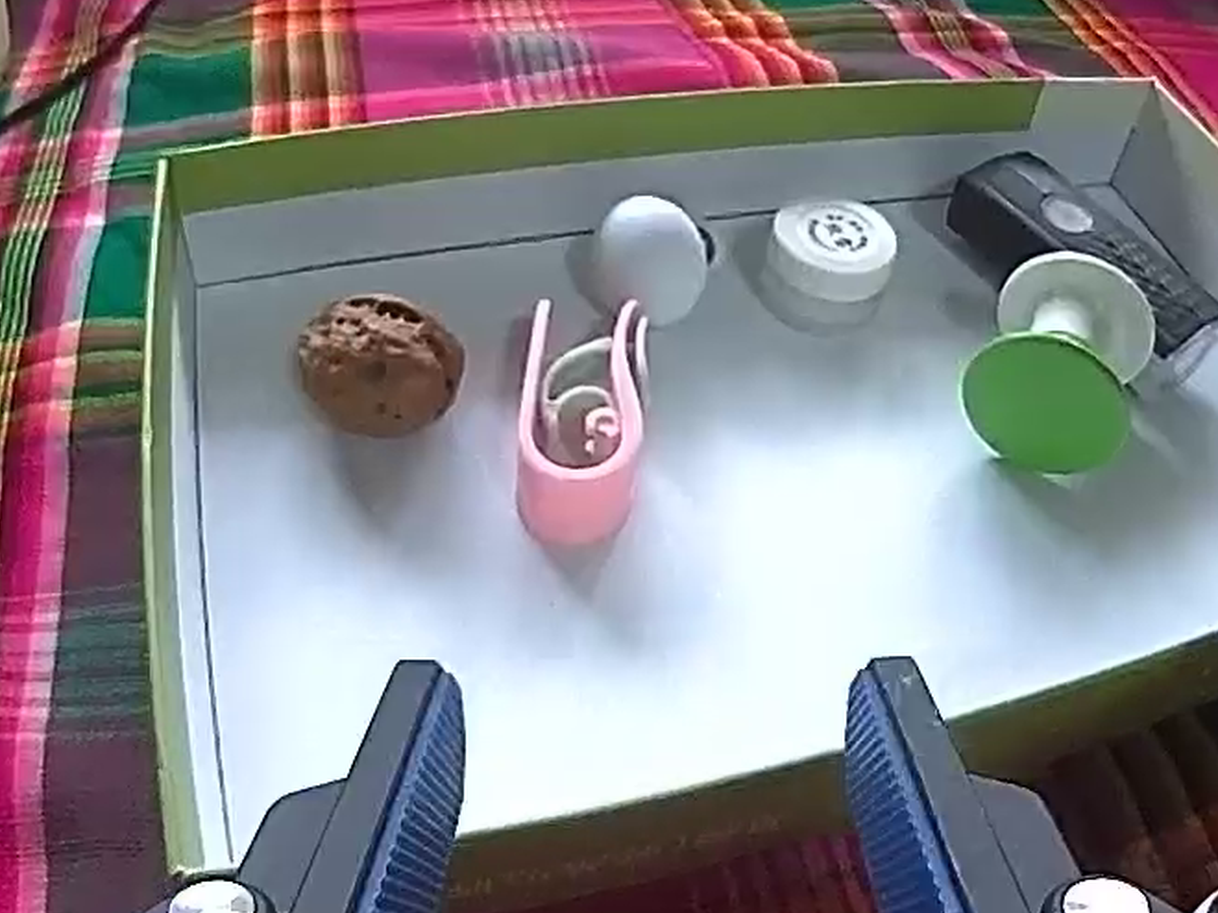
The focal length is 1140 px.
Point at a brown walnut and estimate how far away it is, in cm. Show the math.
Pixel: (381, 363)
Opposite edges: (296, 366), (464, 366)
Size in pixels = 464 − 296 = 168 px
True size ≈ 3.0 cm
Distance from the camera = focal length × true size / size in pixels = 1140 × 3.0 / 168 = 20.4 cm
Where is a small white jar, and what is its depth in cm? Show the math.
Pixel: (832, 252)
Opposite edges: (762, 263), (893, 263)
Size in pixels = 893 − 762 = 131 px
True size ≈ 2.7 cm
Distance from the camera = focal length × true size / size in pixels = 1140 × 2.7 / 131 = 23.5 cm
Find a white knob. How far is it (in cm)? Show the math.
Pixel: (653, 252)
Opposite edges: (595, 233), (706, 283)
Size in pixels = √((706 − 595)² + (283 − 233)²) = 122 px
True size ≈ 2.4 cm
Distance from the camera = focal length × true size / size in pixels = 1140 × 2.4 / 122 = 22.4 cm
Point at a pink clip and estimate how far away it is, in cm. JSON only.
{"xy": [577, 438], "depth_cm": 20.2}
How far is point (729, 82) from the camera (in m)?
0.30
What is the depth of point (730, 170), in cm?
25.0
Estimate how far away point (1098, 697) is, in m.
0.15
